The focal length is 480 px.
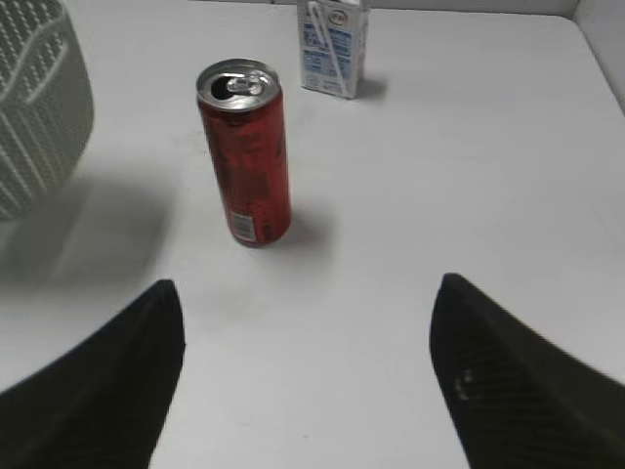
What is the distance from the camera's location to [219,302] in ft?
1.177

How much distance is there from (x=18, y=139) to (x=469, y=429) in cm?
28.5

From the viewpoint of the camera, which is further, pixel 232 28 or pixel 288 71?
pixel 232 28

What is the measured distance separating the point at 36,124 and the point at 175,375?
24.1 cm

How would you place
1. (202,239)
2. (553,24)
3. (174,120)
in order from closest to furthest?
(202,239)
(174,120)
(553,24)

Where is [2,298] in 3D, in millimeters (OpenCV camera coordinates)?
(-235, 62, 364)

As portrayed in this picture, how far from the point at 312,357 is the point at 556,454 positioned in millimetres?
273

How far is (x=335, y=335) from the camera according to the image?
13.41 inches

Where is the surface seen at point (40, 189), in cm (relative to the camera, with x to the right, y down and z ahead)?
(-17.7, -1.8, 31.2)

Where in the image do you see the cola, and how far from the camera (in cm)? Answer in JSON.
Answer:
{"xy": [245, 153], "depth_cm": 31.0}

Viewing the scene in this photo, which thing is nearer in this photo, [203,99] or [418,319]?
[203,99]

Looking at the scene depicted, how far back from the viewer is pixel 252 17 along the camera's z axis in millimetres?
613

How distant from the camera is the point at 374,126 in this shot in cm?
48.1

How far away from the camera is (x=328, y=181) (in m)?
0.434

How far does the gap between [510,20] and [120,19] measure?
490 mm

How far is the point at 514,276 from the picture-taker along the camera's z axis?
370 mm

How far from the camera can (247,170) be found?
32.1 cm

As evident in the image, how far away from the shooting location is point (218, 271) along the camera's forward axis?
14.80 inches
